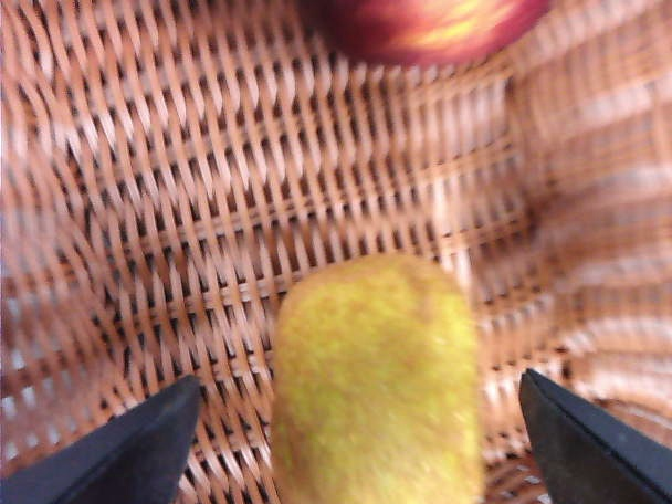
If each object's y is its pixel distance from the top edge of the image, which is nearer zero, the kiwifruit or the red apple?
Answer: the red apple
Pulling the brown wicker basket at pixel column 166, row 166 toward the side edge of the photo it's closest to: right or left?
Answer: left
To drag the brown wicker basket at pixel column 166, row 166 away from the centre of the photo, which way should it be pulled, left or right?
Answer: left
